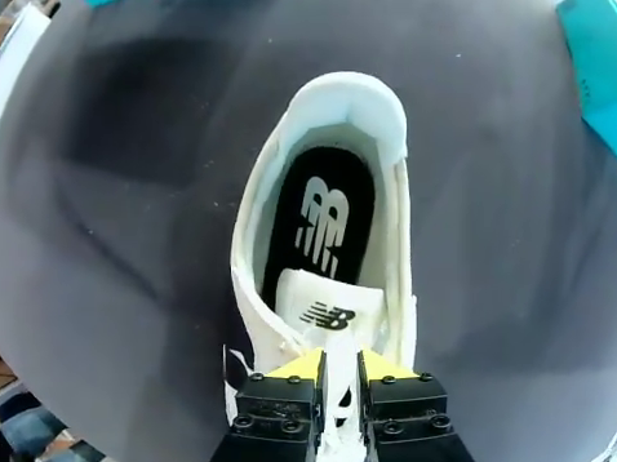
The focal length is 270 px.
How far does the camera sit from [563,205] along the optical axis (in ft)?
0.662

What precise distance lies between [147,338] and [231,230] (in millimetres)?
132

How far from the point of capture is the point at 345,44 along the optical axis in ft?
0.680

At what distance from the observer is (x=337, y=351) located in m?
0.106

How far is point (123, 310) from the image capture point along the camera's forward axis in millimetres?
205

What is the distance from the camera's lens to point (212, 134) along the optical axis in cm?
20.7

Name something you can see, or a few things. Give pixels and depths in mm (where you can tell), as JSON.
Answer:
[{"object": "black insole", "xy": [320, 222]}, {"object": "white tongue", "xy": [327, 314], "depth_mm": 110}]

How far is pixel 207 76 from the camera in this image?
0.682ft

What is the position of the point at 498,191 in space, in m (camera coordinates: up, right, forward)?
(0.040, 0.172, 0.203)

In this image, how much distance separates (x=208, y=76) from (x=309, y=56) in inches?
3.62

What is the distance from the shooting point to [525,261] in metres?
0.202

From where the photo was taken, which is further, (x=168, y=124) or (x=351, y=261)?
(x=168, y=124)

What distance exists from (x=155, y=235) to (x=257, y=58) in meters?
0.177

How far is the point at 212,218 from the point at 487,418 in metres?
0.347

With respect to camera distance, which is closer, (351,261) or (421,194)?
(351,261)

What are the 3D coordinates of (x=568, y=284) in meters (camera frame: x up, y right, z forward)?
(-0.056, 0.296, 0.200)

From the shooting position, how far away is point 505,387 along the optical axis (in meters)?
0.199

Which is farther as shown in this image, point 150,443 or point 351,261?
point 150,443
